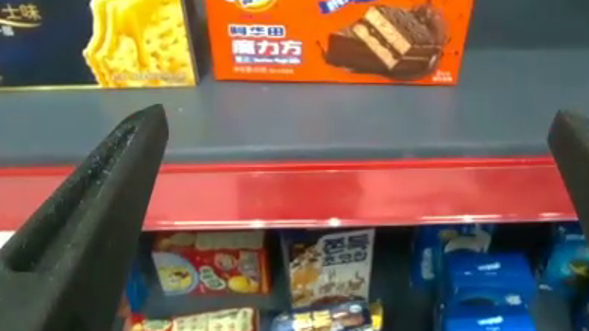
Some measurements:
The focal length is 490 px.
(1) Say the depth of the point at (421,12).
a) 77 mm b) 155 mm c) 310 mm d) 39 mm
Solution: c
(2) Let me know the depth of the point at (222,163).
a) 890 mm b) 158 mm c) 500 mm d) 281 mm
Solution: d
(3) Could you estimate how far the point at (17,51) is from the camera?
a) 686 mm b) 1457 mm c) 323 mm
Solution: c
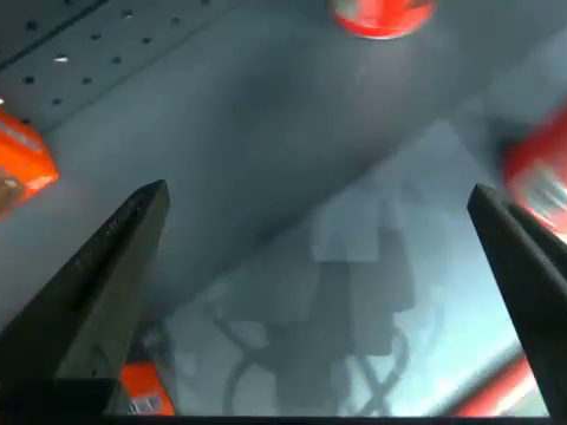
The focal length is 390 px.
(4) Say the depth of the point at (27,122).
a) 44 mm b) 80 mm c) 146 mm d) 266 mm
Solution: d
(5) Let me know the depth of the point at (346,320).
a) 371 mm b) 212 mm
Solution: b
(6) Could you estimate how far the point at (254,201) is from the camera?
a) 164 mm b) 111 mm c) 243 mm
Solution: c
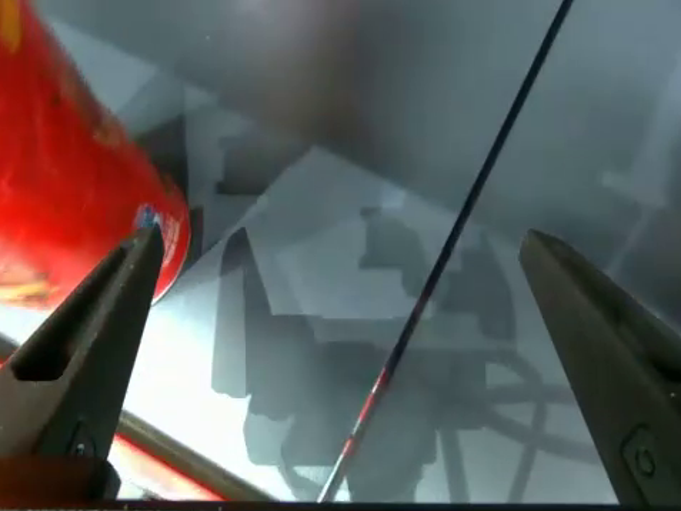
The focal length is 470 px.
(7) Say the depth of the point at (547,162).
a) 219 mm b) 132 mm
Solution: a
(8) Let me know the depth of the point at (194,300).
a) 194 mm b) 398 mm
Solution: a
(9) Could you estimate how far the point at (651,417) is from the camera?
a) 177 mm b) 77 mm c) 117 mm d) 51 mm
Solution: b
